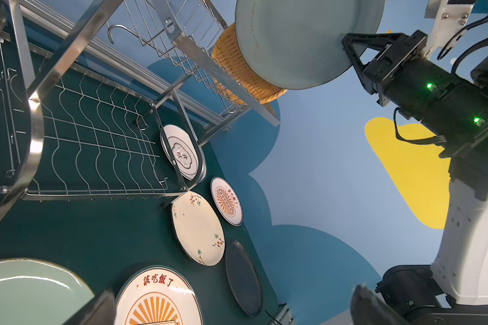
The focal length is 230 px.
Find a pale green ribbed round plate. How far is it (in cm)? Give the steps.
Location: (308, 9)
Edges: (236, 11), (383, 11)
Size in pixels = 383 - 236 = 147 px
True size: about 21.1 cm
Depth = focal length * true size / size in pixels = 230 * 21.1 / 147 = 33.0 cm
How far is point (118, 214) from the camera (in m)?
0.43
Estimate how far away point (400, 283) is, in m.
0.40
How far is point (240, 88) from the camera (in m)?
0.27
